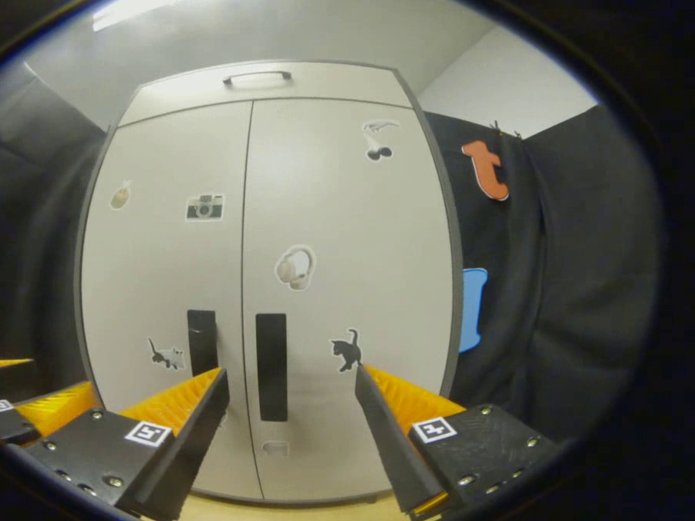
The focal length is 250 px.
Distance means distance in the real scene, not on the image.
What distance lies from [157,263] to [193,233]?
0.058 metres

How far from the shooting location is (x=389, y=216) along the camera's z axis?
0.891 ft

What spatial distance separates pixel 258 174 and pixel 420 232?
0.652 ft

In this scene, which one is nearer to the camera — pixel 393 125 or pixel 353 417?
pixel 353 417

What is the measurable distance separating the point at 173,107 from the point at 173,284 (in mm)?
320

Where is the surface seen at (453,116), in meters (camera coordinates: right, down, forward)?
(0.441, -0.603, 0.727)

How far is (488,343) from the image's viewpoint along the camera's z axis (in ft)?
2.266

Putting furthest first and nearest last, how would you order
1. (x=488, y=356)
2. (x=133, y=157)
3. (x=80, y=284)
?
(x=488, y=356) > (x=133, y=157) > (x=80, y=284)

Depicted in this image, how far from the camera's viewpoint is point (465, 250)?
27.23 inches

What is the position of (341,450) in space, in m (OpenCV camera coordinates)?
(0.012, 0.274, 0.229)

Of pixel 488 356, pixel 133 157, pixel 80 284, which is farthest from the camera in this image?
pixel 488 356

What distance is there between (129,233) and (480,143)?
1.018 metres

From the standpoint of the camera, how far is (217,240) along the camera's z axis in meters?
0.232

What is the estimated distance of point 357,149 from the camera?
0.920 ft

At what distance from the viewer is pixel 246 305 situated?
0.230m

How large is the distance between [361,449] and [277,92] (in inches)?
22.86

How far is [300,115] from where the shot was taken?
0.915 feet

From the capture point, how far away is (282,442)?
8.54 inches

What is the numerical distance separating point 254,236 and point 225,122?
19.8 cm

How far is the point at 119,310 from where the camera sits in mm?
194

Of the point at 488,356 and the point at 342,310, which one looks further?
the point at 488,356

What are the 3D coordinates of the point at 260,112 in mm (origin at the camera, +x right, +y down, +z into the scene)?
(-105, -235, 270)

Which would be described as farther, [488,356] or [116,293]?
[488,356]
